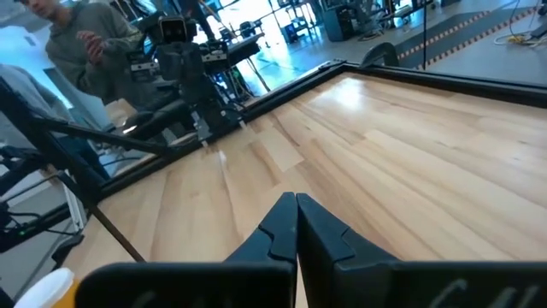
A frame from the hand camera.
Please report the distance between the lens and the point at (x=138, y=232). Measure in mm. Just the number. 478
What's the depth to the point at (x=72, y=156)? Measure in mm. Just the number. 667
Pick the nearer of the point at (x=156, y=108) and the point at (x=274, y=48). point at (x=156, y=108)
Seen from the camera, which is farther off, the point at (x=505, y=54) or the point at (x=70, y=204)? point at (x=505, y=54)
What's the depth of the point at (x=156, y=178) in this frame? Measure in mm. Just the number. 668
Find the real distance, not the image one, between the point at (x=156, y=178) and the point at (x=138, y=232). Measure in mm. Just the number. 210
